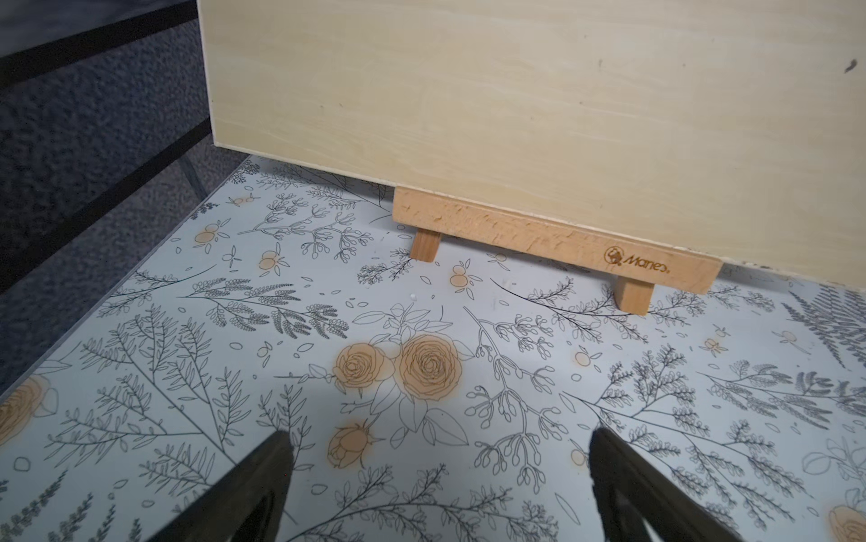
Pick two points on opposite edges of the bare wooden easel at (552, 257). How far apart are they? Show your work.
True size ≈ 18.4 cm
Edge pixels: (397, 222), (705, 292)
Apparent size = sqrt((705 - 397)^2 + (292 - 222)^2) = 316 px
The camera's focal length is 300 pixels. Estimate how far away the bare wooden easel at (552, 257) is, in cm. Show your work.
Distance = focal length * true size / apparent size = 300 * 18.4 / 316 = 17.5 cm
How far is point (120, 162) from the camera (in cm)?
24.3
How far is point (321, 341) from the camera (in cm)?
18.5
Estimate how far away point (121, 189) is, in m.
0.246
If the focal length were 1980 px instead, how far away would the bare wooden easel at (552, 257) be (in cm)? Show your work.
Distance = focal length * true size / apparent size = 1980 * 18.4 / 316 = 115.3 cm
